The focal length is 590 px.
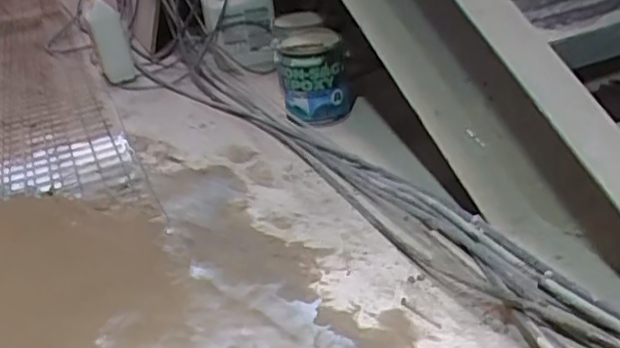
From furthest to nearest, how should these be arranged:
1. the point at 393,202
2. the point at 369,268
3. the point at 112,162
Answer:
the point at 112,162, the point at 393,202, the point at 369,268

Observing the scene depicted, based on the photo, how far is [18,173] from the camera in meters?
1.491

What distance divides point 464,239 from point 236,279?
37.1 cm

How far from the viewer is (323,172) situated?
49.19 inches

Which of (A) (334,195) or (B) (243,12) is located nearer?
(A) (334,195)

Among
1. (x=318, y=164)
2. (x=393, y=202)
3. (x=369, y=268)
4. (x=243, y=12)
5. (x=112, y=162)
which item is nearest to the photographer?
(x=369, y=268)

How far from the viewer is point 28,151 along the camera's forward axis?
5.351 feet

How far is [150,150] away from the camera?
58.42 inches

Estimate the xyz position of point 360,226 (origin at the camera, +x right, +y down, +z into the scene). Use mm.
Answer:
(91, 94, 1065)

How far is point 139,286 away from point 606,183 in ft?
2.365

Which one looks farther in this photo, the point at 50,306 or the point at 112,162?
the point at 112,162

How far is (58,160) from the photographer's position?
5.050 ft

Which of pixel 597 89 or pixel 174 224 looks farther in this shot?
pixel 597 89

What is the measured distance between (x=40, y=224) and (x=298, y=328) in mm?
683

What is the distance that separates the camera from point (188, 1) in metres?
2.117

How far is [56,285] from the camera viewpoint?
1.076 m

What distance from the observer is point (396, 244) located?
39.23 inches

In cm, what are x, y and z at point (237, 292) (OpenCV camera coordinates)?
(-11.7, 19.1, 95.0)

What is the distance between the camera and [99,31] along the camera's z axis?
1.974 meters

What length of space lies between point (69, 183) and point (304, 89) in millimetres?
606

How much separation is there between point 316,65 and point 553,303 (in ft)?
2.749

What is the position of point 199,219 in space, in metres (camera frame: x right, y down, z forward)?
(-0.221, 0.091, 1.188)

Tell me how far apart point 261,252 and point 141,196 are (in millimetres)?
372
